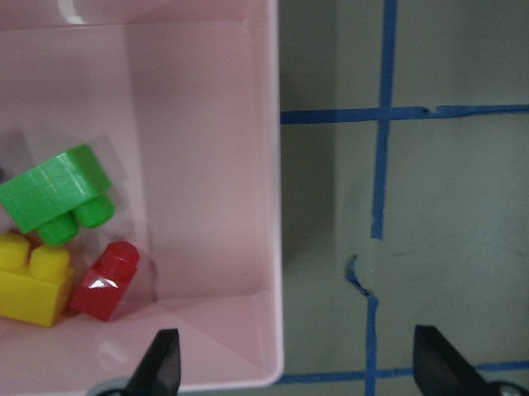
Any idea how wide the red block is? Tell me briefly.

In reality, the red block is 1.2 inches wide.

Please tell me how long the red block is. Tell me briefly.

The overall length of the red block works out to 2.4 inches.

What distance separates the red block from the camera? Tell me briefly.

The depth of the red block is 11.5 inches.

